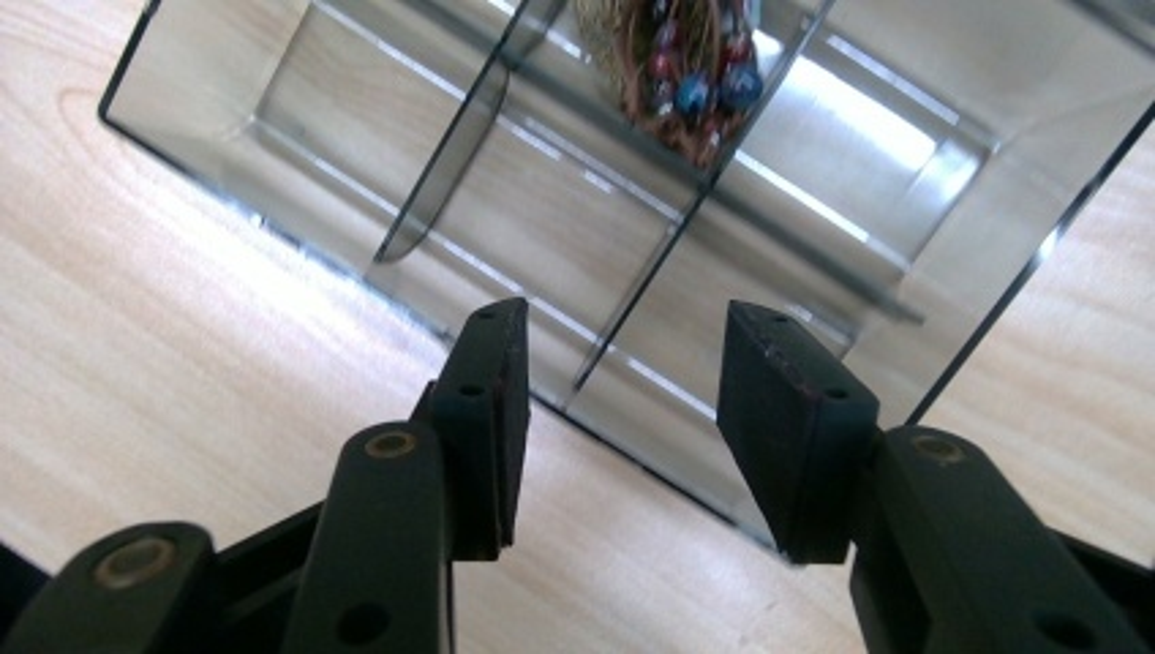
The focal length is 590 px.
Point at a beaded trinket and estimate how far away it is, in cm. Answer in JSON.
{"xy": [682, 64], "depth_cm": 14.2}
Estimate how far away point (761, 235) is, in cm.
16.3
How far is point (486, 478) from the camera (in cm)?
7.5
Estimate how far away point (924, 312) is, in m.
0.149
